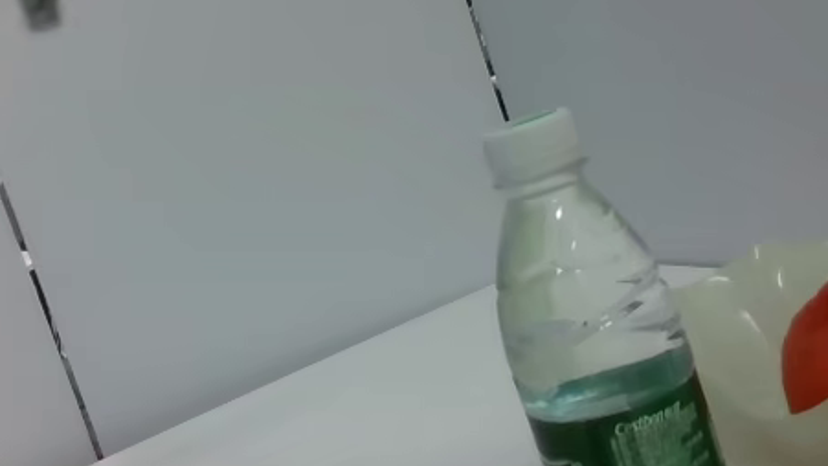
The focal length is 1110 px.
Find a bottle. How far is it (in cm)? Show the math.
Pixel: (595, 343)
Edges: (522, 401), (689, 348)
Size in pixels = sqrt((689 - 522)^2 + (401 - 348)^2) = 175 px
True size ≈ 5.7 cm
Distance = focal length * true size / size in pixels = 1110 * 5.7 / 175 = 36.2 cm
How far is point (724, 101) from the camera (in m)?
0.719
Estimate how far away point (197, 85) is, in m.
0.856
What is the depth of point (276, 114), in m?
0.878
